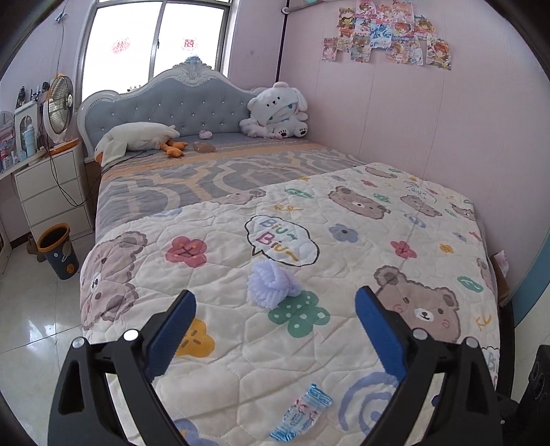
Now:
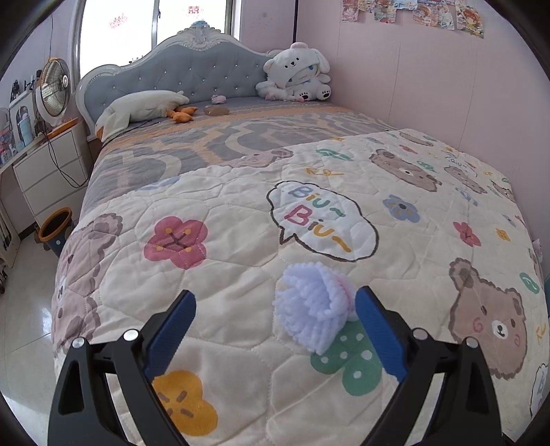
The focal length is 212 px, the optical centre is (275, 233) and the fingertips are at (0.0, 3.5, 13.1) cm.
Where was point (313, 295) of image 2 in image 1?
[266, 275]
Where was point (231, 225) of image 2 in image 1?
[221, 243]
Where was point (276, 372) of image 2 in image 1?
[248, 320]
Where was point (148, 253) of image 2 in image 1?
[168, 258]
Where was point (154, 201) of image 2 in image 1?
[167, 225]
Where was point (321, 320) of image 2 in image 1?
[271, 288]
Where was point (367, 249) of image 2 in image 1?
[310, 259]
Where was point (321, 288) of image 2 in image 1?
[271, 273]
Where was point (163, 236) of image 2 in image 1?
[177, 248]
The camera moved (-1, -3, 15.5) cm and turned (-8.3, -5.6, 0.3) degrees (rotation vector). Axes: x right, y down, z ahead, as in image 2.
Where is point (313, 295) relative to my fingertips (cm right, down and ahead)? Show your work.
Match in image 1: (266, 275)
Lens distortion: too large to triangulate
Depth ~ 15.1 cm
Right of the camera ~ 2.8 cm
Down from the camera ~ 4.6 cm
From the fingertips = (right, down, depth) - fingertips = (2.8, 4.6, 15.1) - (0.0, 3.5, 13.1) = (2.8, 1.1, 2.0) cm
Between the fingers? no
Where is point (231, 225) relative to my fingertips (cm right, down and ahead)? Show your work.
Match in image 1: (221, 243)
Lens distortion: small
With the camera's turn undone = (221, 243) rotated by (8.3, 5.6, -0.3) degrees = (242, 213)
Parallax in y = 213 - 225 = -12 px
Pixels from centre = 213 - 233 = -20 px
Depth = (focal length * move down - pixels from centre * move ahead) / parallax = (212 * (-3) - (-20) * 15.5) / (-12) = (-636 - (-310)) / (-12) = -326 / (-12) = 27.2 cm
Right of the camera = (x - centre x) * depth / focal length = (231 - 275) * 27.2 / 212 = -5.6 cm
Down from the camera = (y - centre y) * depth / focal length = (225 - 233) * 27.2 / 212 = -1.0 cm
From the fingertips = (right, down, depth) - fingertips = (-5.6, -1.0, 27.2) - (0.0, 3.5, 13.1) = (-5.6, -4.5, 14.1) cm
Between the fingers? no
